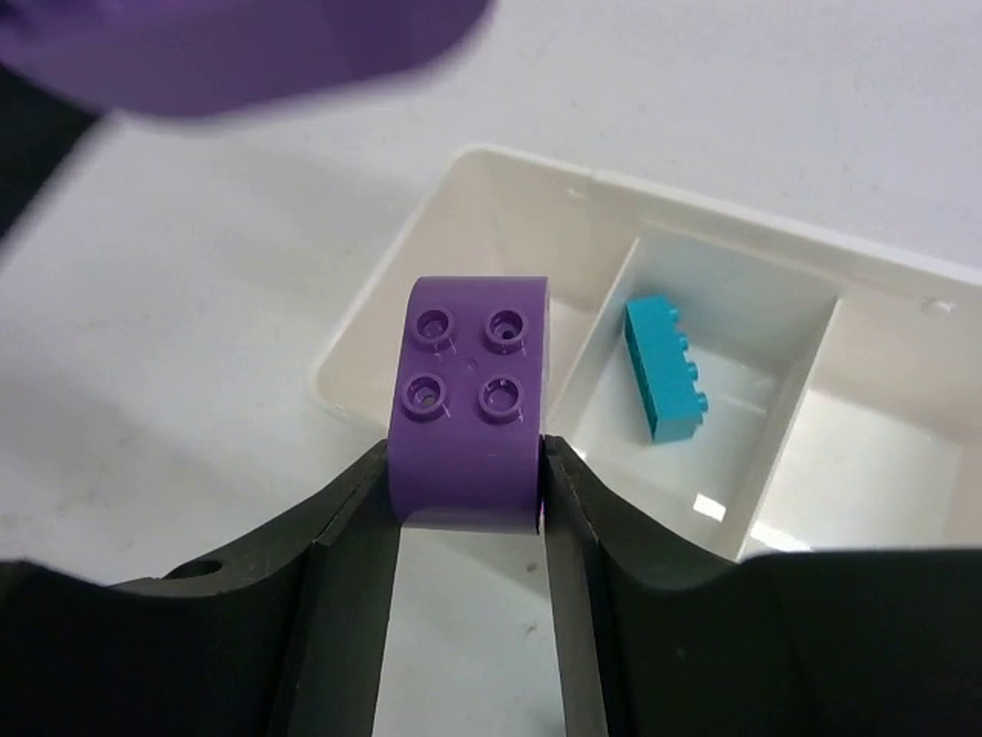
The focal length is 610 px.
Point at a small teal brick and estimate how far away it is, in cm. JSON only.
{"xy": [666, 375], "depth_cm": 27.2}
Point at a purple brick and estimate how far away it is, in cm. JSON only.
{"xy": [465, 423], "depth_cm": 12.4}
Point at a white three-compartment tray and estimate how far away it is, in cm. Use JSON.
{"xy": [864, 464], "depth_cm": 27.5}
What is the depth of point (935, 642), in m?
0.031
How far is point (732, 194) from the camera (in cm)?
35.1
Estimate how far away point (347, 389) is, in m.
0.258
